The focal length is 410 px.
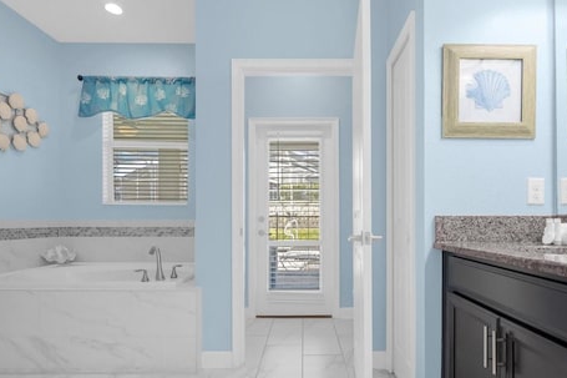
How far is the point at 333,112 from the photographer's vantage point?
13.4 feet

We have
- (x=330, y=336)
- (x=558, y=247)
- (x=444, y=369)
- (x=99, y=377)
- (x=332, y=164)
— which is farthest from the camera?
(x=332, y=164)

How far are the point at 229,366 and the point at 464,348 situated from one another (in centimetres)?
167

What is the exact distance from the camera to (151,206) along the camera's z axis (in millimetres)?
4210

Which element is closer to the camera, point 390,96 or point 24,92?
point 390,96

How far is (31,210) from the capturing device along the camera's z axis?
3.87 meters

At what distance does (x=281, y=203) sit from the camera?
4.27 m

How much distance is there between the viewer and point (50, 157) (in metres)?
4.14

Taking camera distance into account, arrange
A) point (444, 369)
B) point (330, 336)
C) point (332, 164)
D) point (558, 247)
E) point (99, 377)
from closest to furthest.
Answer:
1. point (558, 247)
2. point (444, 369)
3. point (99, 377)
4. point (330, 336)
5. point (332, 164)

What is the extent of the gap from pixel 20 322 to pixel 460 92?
9.75 ft

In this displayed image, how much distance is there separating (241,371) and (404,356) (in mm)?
1070

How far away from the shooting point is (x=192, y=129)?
4254 millimetres

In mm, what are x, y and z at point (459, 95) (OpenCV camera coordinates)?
(808, -426, 1848)

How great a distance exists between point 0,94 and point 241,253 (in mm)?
2549

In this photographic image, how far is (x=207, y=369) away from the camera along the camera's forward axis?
267 centimetres

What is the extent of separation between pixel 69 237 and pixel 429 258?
365 centimetres

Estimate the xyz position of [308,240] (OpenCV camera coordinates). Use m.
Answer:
(0.27, 0.54, 4.23)

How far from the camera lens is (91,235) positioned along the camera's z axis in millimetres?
4169

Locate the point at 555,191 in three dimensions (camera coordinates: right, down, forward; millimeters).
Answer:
(1220, 12, 1757)

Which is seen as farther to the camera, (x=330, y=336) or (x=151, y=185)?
(x=151, y=185)

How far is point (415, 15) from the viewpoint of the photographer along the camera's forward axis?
2019mm

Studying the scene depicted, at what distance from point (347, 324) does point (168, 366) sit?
173 cm
